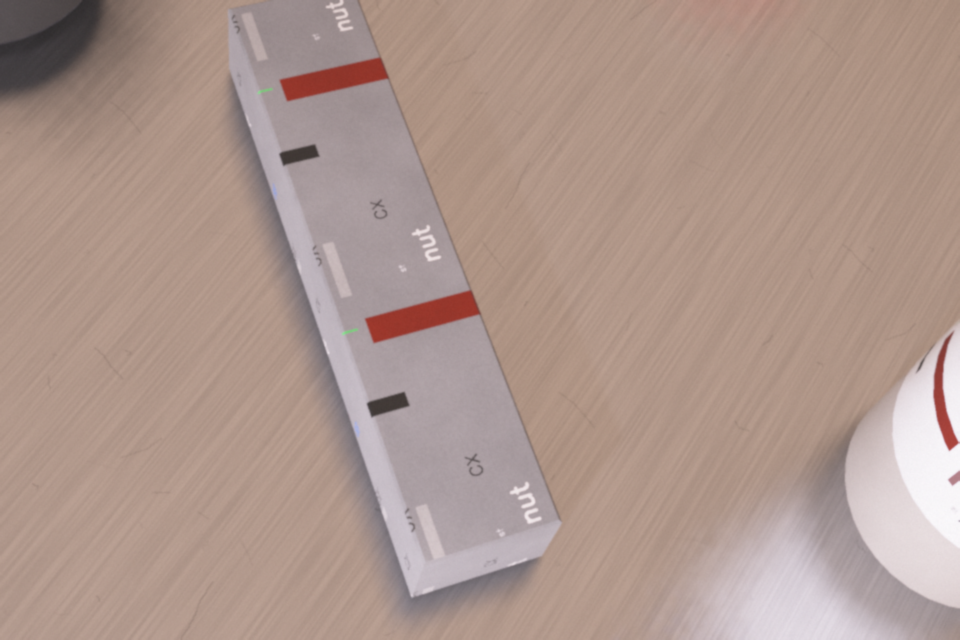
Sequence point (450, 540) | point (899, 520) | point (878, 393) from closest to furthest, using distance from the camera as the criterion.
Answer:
point (450, 540)
point (899, 520)
point (878, 393)

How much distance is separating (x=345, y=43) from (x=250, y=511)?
14.9 cm

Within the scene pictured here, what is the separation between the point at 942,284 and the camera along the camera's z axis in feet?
1.704

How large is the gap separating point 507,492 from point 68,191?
175 millimetres

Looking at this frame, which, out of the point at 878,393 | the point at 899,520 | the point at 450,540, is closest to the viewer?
the point at 450,540

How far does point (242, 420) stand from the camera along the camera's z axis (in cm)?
46.5

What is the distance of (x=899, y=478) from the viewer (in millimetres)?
445

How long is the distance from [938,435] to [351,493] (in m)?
0.169

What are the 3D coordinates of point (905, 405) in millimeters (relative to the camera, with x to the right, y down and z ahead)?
(122, 25, 442)

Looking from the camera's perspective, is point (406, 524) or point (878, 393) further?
point (878, 393)

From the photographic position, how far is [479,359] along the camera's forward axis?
17.56 inches

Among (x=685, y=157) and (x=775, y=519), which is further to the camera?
(x=685, y=157)

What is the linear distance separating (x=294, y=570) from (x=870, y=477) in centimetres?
17.4

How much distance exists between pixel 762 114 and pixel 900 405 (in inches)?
5.32

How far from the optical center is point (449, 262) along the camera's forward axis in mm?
458

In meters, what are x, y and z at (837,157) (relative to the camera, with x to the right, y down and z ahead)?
(0.124, -0.056, 0.535)

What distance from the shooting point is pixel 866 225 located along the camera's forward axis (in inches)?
20.68

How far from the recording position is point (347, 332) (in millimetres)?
444

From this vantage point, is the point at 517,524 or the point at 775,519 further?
the point at 775,519

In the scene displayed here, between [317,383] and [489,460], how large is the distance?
0.227ft

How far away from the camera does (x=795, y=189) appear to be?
52.7 centimetres

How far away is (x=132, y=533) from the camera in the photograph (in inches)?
17.56

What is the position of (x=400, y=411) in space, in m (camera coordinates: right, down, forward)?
(-0.022, 0.026, 0.436)
